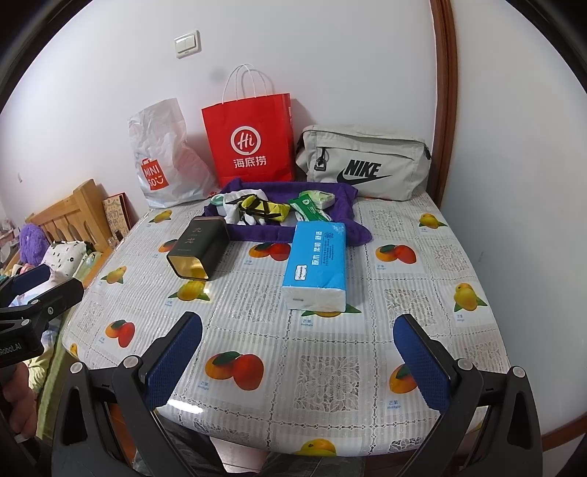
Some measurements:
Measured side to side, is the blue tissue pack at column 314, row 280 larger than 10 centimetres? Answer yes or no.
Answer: no
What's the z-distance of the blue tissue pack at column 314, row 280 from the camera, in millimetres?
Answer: 302 millimetres
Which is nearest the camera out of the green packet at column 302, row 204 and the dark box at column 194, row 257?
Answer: the dark box
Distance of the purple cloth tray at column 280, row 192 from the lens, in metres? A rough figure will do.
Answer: 0.60 metres
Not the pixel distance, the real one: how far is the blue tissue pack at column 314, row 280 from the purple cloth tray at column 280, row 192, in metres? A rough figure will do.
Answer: 0.37 metres
